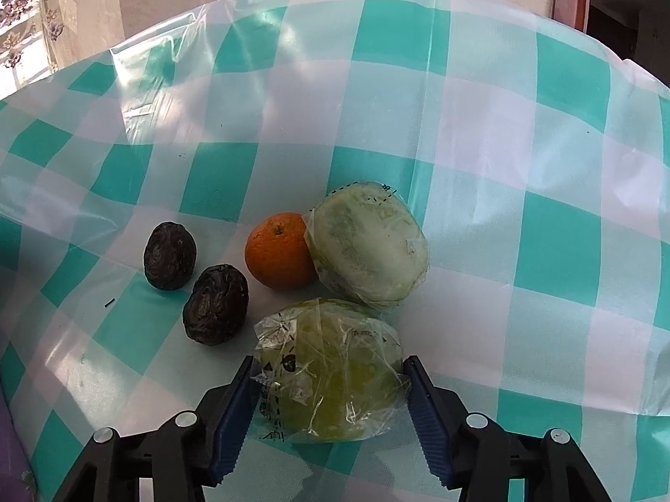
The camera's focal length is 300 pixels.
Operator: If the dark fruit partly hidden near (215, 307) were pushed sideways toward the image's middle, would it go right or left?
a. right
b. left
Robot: a. right
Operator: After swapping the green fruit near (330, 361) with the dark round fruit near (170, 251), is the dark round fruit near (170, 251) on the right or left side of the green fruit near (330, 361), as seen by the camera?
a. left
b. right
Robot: b. right
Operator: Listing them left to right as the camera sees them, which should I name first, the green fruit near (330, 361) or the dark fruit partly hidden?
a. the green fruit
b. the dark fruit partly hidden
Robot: b. the dark fruit partly hidden
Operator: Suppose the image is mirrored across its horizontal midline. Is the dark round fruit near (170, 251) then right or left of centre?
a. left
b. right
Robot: a. left
